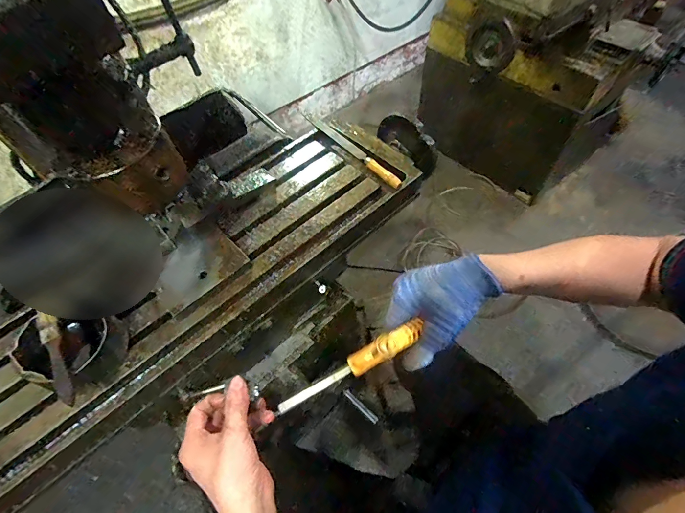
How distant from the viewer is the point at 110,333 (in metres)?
0.49

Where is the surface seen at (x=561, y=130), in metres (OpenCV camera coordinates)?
(0.918, -0.529, 1.497)

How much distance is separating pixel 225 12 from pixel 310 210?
135.3 cm

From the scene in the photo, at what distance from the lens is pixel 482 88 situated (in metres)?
1.52

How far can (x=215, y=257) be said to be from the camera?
0.54 meters

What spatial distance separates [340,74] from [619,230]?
1.66 meters

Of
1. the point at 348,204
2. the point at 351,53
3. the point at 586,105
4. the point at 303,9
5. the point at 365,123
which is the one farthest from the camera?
the point at 365,123

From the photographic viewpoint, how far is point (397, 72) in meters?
2.35

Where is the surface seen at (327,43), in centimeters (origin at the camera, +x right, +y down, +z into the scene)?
(-8.0, -113.8, 191.0)

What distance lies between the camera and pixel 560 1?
1.01 meters

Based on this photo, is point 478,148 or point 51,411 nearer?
point 51,411

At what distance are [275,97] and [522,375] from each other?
175.0 cm

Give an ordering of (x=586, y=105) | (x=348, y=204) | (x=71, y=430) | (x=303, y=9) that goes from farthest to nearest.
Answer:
(x=303, y=9) > (x=586, y=105) > (x=348, y=204) > (x=71, y=430)

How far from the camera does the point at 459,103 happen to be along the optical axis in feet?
5.41

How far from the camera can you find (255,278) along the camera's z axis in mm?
542

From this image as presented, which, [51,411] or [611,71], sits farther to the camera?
[611,71]

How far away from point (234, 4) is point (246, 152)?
3.994 ft

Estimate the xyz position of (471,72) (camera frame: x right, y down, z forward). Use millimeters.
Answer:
(537, -768, 1491)

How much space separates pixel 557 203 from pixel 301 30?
1.49 metres

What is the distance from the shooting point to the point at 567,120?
144.7 cm

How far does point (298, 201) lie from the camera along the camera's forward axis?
61.7cm

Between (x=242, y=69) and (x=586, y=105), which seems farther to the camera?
(x=242, y=69)

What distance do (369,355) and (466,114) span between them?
5.334ft
